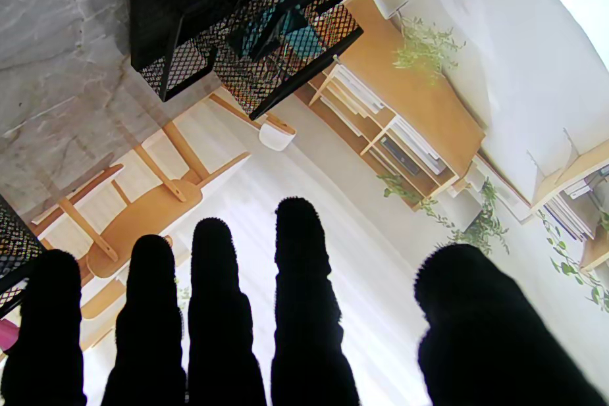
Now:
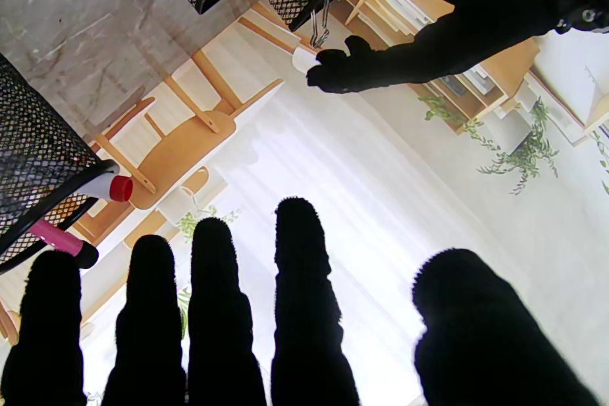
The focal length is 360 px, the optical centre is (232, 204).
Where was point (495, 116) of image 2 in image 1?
[448, 195]
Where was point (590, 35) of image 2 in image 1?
[529, 124]
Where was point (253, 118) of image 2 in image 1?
[219, 188]
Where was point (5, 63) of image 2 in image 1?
out of view
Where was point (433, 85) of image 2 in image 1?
[390, 164]
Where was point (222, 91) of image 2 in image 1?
[190, 161]
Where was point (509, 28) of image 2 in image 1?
moved
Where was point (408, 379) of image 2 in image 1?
out of view
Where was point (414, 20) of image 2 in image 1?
[371, 104]
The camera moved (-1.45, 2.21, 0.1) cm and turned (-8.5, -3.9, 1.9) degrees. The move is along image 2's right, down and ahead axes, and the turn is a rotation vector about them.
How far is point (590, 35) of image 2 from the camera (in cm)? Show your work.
In image 1: (529, 124)
Lens distortion: too large to triangulate
Depth: about 59.4 cm
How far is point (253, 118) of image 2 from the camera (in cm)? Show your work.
In image 1: (219, 188)
Lens distortion: small
With the camera's turn undone = (219, 188) rotated by (8.5, 3.9, -1.9) degrees = (242, 134)
Parallax in y = 134 - 118 = 16 px
Pixels from centre = 134 - 204 = -70 px
Depth = (focal length * move down - pixels from centre * move ahead) / parallax = (360 * 2.21 - (-70) * 0.1) / 16 = (795.6 - (-7)) / 16 = 802.6 / 16 = 50.2 cm
